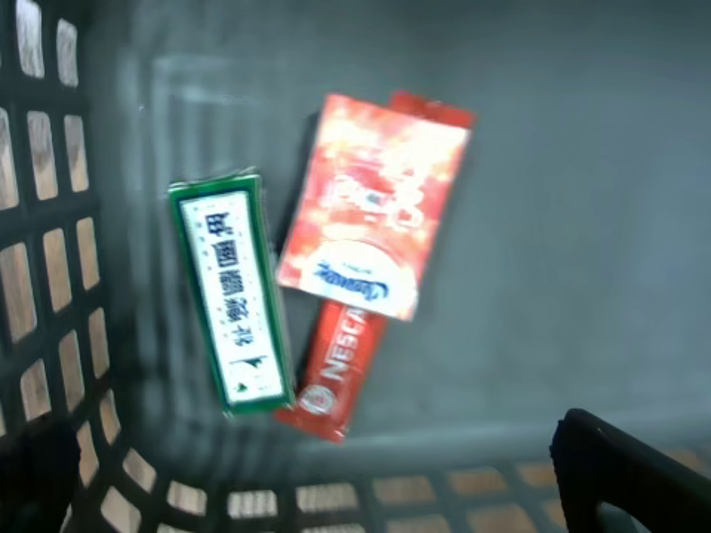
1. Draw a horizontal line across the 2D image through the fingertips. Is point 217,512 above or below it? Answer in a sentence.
Point 217,512 appears below the fingertips in the 2D image.
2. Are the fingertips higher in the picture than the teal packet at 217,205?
No.
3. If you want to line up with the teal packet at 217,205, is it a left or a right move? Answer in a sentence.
The teal packet at 217,205 lies to the gripper's left.
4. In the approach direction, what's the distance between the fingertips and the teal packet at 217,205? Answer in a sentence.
The remaining forward travel before the fingers are even with the teal packet at 217,205 is 0.096m.
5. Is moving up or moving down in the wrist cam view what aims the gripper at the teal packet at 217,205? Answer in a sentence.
To be aimed dead at the teal packet at 217,205, I should move in my camera view up.
